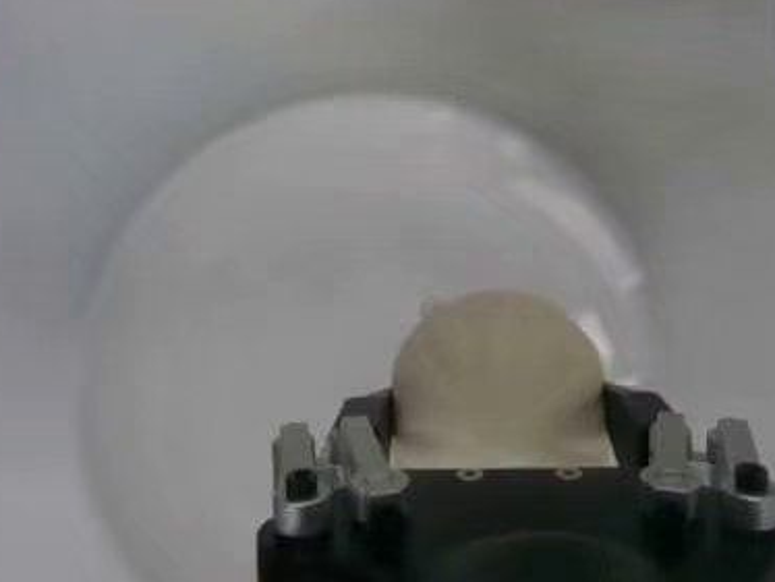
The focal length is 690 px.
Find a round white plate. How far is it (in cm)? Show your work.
Location: (367, 206)
Opposite edges: (85, 468), (569, 172)
Size in pixels = √((569 - 85)² + (468 - 172)²) = 567 px
Physical size ≈ 30.3 cm
Distance from the camera = focal length × physical size / size in pixels = 690 × 30.3 / 567 = 36.9 cm
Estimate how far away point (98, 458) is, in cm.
34.6
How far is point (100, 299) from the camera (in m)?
0.343
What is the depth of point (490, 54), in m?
0.411
